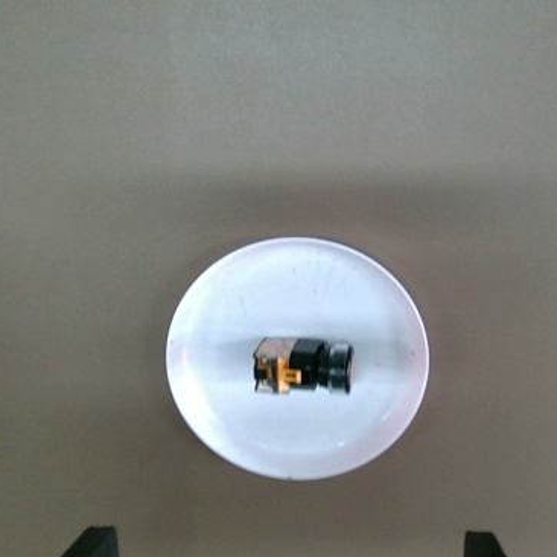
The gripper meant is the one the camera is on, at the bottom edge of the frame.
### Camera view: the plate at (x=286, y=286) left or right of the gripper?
left

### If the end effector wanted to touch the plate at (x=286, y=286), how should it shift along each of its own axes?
left 2.1 centimetres, up 6.2 centimetres, forward 25.8 centimetres

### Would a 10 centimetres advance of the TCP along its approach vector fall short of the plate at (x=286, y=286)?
yes

